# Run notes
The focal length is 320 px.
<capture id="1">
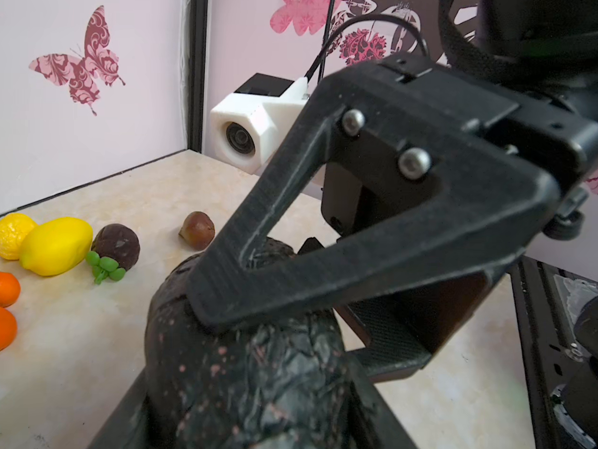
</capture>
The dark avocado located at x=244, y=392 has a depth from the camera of 6.8 cm.
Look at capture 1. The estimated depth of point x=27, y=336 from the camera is 29.8 cm.
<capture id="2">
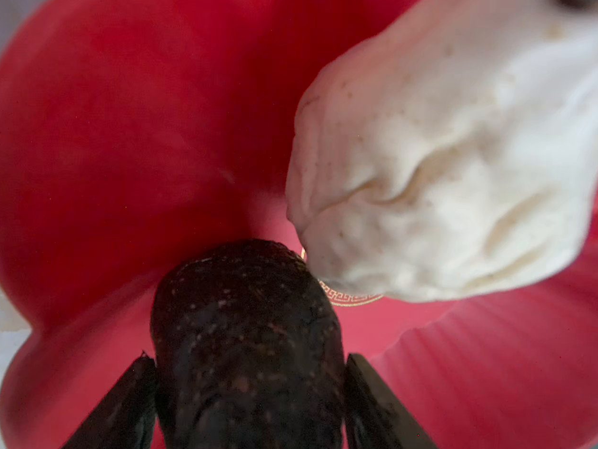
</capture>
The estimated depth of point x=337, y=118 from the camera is 7.0 cm.
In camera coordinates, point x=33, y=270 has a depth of 6.4 cm.
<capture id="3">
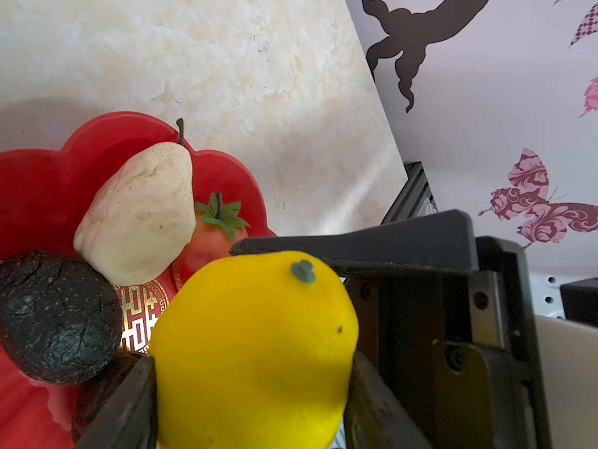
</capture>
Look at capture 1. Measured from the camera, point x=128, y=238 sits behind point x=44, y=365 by 10.0 cm.
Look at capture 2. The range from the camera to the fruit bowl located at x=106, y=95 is 5.7 cm.
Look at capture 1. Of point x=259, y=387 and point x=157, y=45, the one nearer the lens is point x=259, y=387.
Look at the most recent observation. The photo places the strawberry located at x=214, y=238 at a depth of 22.3 cm.
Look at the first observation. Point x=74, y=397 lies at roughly 27.1 cm from the camera.
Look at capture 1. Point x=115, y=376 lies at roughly 29.5 cm from the camera.
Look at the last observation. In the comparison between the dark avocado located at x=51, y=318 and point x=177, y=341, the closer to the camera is point x=177, y=341.
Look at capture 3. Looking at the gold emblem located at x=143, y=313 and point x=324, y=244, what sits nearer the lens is point x=324, y=244.
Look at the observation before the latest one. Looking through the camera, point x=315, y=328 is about 8.5 cm away.
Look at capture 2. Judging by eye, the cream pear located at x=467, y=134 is 5.8 cm from the camera.
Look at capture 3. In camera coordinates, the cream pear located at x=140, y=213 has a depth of 17.0 cm.
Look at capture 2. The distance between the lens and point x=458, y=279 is 7.4 cm.
